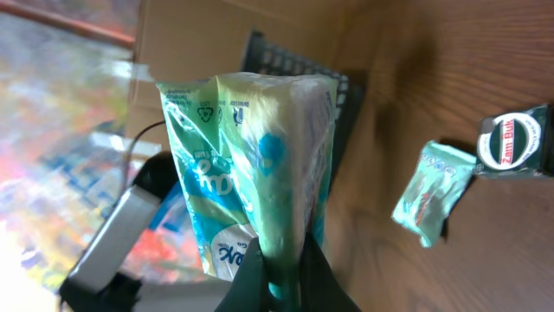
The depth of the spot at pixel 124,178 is 103 cm.
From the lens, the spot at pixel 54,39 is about 85 cm away.
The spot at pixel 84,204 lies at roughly 105 cm from the camera.
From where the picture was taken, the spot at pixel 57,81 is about 90 cm away.
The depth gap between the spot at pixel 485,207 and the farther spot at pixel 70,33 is 56 cm.
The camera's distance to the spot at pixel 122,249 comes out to 45 cm.
